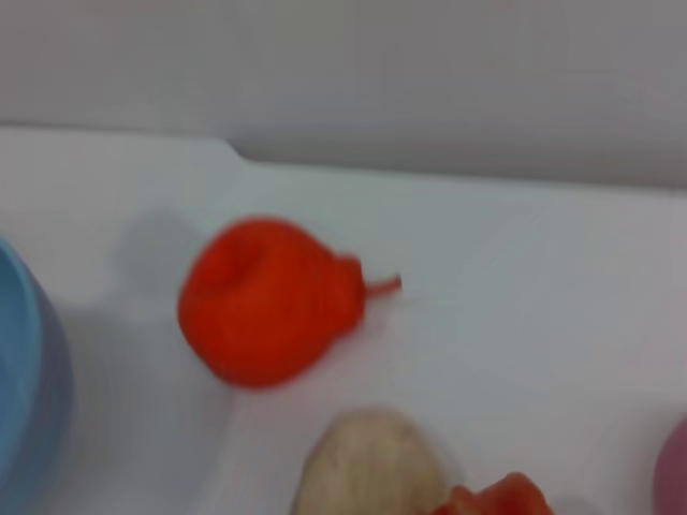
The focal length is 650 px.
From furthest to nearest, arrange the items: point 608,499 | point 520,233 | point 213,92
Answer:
point 213,92 > point 520,233 > point 608,499

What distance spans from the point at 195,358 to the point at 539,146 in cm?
22.6

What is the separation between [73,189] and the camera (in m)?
0.51

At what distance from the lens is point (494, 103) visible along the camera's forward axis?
0.37 m

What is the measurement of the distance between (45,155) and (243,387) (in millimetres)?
360

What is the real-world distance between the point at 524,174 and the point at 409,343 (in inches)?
5.66

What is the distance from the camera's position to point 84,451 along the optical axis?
328mm

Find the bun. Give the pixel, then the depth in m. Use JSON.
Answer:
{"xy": [370, 467], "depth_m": 0.229}

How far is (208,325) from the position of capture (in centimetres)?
28.9

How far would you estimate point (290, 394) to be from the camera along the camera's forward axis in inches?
12.34

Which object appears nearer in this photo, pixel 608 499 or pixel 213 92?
pixel 608 499

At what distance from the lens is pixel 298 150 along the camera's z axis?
468mm

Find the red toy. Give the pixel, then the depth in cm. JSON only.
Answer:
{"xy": [269, 302], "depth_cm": 28.5}

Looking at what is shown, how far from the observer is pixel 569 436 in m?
0.26

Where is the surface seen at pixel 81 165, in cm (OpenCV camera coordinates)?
(-21.9, -7.6, 53.3)

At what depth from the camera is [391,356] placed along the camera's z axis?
311mm

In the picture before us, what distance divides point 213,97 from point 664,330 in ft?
1.10

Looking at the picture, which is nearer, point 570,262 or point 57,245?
point 570,262

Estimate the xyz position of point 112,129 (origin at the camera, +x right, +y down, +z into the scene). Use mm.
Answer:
(-203, -110, 557)
